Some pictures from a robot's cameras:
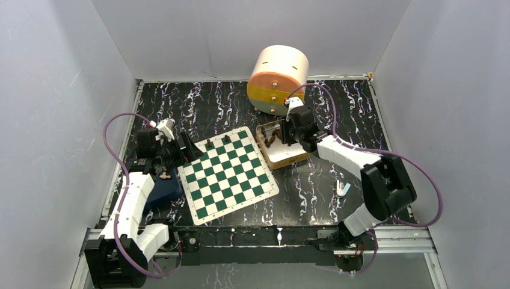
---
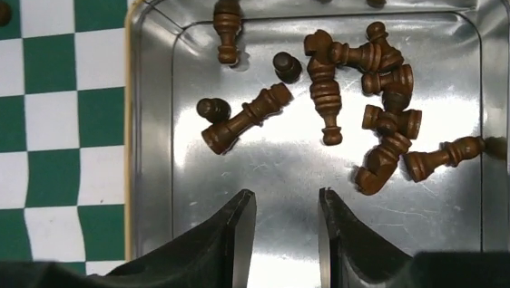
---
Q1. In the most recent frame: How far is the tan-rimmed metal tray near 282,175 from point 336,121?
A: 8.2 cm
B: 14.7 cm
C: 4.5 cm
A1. C

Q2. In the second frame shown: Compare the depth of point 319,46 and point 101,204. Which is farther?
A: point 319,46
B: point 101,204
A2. B

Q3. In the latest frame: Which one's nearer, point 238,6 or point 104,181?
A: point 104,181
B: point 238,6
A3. B

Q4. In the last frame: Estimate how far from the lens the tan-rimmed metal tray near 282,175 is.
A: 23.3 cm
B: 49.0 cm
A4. A

